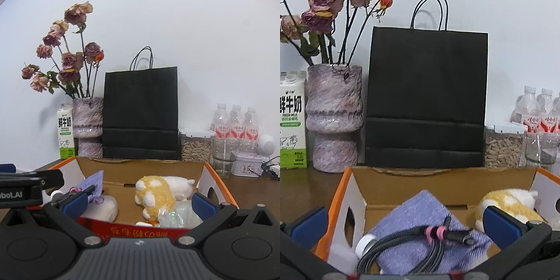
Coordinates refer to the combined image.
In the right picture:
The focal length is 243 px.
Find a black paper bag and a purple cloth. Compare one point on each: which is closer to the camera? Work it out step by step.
Black paper bag: at (424, 99), depth ≈ 50.7 cm
Purple cloth: at (407, 216), depth ≈ 28.0 cm
Comparison: 28.0 < 50.7
Answer: purple cloth
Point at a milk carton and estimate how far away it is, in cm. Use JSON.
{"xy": [291, 119], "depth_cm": 52.5}
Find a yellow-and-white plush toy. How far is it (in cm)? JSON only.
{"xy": [505, 200], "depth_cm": 29.8}
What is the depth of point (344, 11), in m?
0.54
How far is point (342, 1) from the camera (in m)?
0.39
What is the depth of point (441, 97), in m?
0.51
